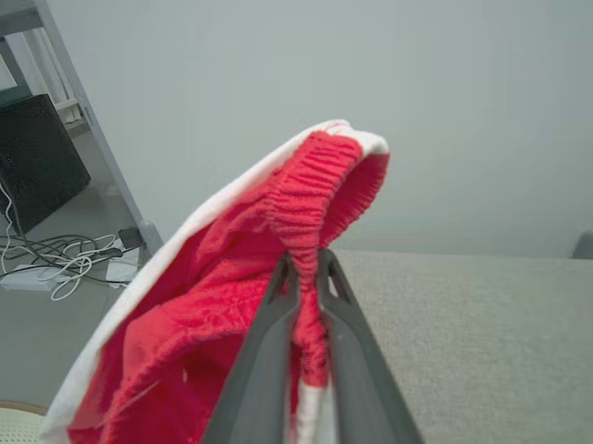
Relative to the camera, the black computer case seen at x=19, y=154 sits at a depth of 114 centimetres.
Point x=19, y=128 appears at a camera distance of 112 centimetres.
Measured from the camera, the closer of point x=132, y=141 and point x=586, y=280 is point x=586, y=280.
